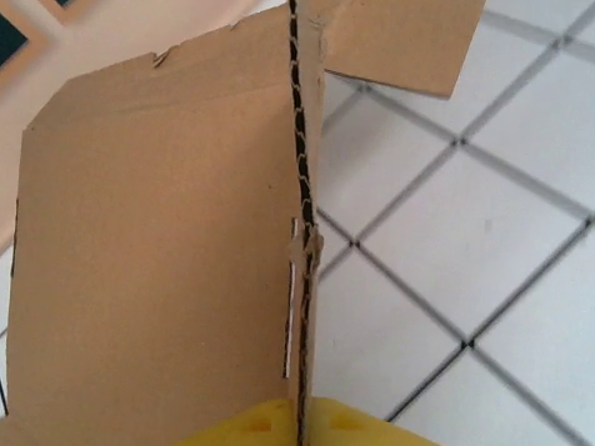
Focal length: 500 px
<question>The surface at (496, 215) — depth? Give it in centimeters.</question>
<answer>30.3 centimeters</answer>
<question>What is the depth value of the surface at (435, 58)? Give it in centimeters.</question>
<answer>17.0 centimeters</answer>
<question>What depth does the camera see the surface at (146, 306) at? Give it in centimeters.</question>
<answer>22.5 centimeters</answer>
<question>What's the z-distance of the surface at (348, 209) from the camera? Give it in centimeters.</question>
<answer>35.2 centimeters</answer>
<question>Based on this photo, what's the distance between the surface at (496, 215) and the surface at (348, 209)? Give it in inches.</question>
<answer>3.9 inches</answer>
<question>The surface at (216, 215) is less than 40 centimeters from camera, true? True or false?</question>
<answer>true</answer>
